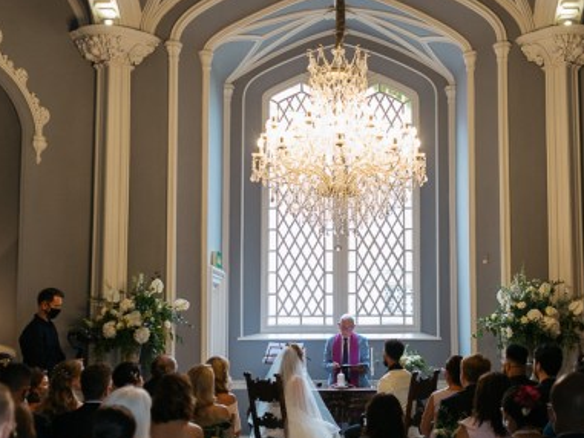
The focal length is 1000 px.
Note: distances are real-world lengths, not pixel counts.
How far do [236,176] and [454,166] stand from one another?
3038 mm

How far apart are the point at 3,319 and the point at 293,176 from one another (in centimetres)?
319

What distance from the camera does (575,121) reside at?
1002 cm

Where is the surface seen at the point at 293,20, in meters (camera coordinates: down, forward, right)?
(-2.57, 12.96, 0.02)

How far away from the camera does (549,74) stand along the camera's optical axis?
33.3ft

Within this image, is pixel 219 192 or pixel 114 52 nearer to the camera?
pixel 114 52

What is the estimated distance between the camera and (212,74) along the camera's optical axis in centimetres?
1262

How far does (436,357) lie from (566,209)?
4193mm

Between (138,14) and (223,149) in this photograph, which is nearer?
(138,14)

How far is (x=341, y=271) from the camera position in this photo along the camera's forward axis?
46.3 feet

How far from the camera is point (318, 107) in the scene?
10.2 metres

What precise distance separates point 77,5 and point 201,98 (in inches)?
67.8

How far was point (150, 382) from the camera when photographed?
221 inches

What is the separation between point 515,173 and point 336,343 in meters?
3.44

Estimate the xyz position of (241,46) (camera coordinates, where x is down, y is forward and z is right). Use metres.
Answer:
(-2.22, 12.91, -0.65)

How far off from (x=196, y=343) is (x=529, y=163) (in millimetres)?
4049

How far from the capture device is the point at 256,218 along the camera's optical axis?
14.1 m

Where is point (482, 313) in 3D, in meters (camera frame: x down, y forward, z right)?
(1.02, 10.72, 2.06)

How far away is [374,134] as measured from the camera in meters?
10.2

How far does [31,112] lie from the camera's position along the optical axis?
32.3 ft

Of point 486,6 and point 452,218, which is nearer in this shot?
point 486,6
